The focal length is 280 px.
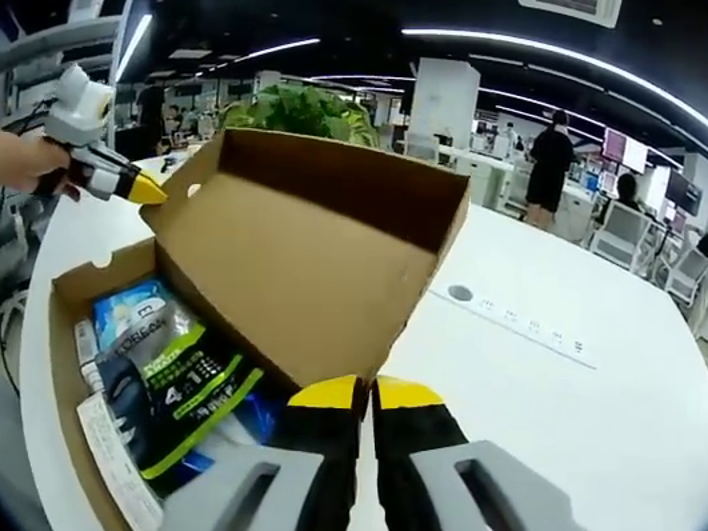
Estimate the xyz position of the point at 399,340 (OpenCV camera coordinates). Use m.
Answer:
(0.052, 0.088, 0.315)

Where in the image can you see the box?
(66,339)

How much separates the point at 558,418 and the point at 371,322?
9.85 inches

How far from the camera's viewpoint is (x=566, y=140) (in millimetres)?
1770

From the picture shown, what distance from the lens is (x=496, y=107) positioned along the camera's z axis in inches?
191.63

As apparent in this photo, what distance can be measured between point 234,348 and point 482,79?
22.025 feet

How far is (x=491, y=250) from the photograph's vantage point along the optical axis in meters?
0.57

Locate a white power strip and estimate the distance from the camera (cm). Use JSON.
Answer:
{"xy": [518, 319], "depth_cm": 36.4}

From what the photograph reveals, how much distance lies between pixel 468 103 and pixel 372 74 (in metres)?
2.16

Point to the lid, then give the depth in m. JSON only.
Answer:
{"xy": [298, 259], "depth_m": 0.204}

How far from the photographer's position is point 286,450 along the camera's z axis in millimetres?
63

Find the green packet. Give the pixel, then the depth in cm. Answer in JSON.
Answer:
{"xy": [184, 386], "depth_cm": 16.1}

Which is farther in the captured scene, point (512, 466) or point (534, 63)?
point (534, 63)

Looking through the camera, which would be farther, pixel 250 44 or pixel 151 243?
pixel 250 44

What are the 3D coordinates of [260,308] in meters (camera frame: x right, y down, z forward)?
(-0.065, 0.031, 0.187)

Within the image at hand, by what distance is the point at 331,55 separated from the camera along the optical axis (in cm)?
487.8

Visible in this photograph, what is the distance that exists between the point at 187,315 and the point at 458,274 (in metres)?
0.41

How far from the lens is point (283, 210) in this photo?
0.769ft

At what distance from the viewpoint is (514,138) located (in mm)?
4461

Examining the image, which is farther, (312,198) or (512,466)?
(312,198)

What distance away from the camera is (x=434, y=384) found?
10.28 inches
